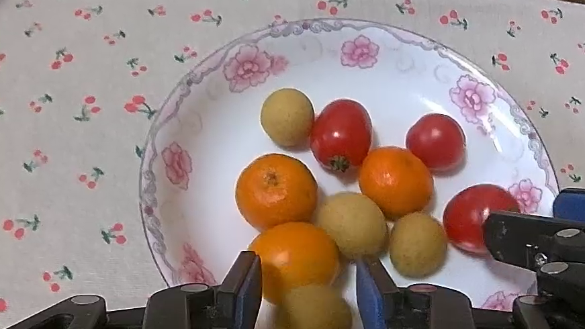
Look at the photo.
The width of the outer orange at (393, 176) is 3.4 cm.
The range from the camera to the plate is 23.2 cm.
The estimated depth of the outer orange at (393, 176) from the camera is 21.5 cm.
